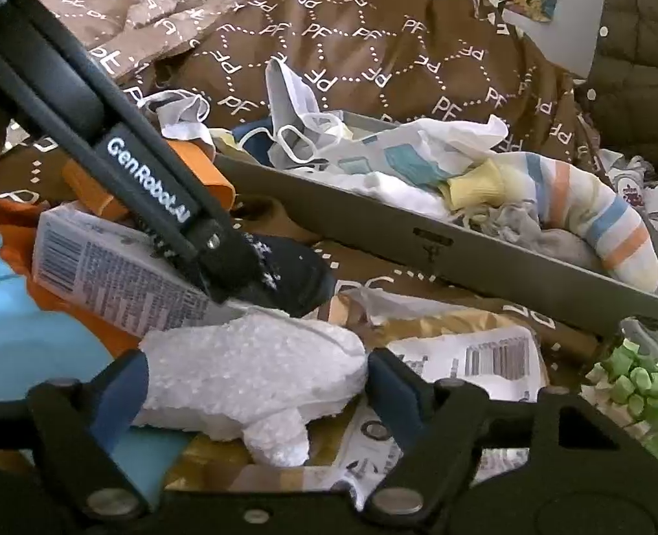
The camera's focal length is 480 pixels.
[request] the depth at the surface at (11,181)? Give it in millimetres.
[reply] 223 millimetres
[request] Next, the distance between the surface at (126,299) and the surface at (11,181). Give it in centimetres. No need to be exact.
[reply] 11 centimetres
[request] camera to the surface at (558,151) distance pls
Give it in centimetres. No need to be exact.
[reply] 51 centimetres
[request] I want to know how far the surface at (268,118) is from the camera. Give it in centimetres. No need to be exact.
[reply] 40 centimetres
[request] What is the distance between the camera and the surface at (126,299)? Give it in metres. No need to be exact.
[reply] 0.20 metres
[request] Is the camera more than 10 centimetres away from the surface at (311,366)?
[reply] Yes
